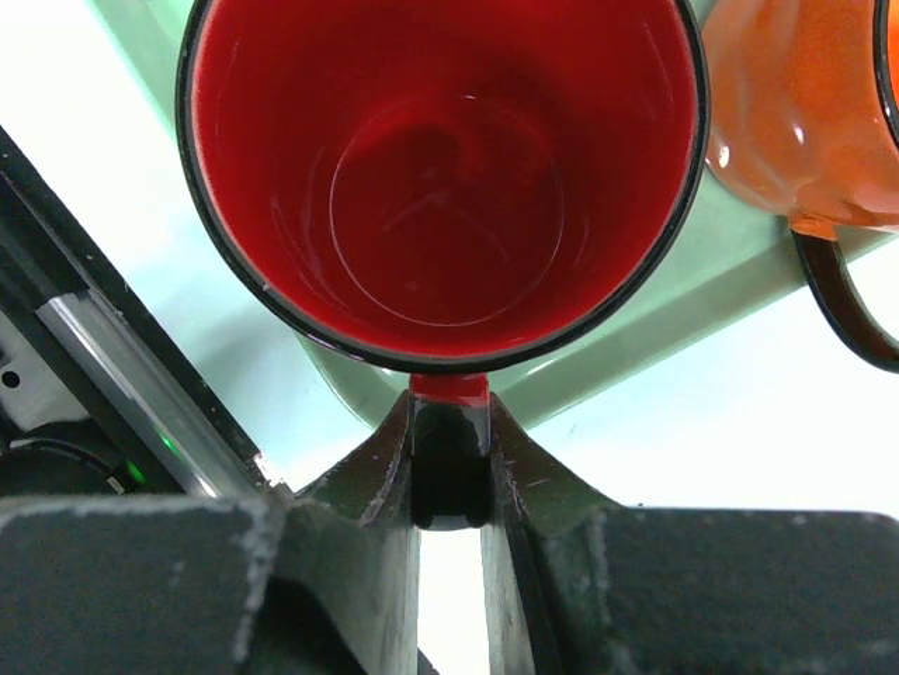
> Assuming x increases rightward, does the tray located at 732,263 have a larger x-coordinate than the image's centre pixel?
yes
> Quick one: tapping the orange mug located at 804,141 to move it nearer the red mug located at 441,183. right or left side, as seen in the image?
right
> To move the view from the red mug located at 441,183 over to the orange mug located at 804,141, should the camera pan right or left?
right
> The tray located at 732,263 would end up on which side, right or left, if the picture were turned through 360°?
right
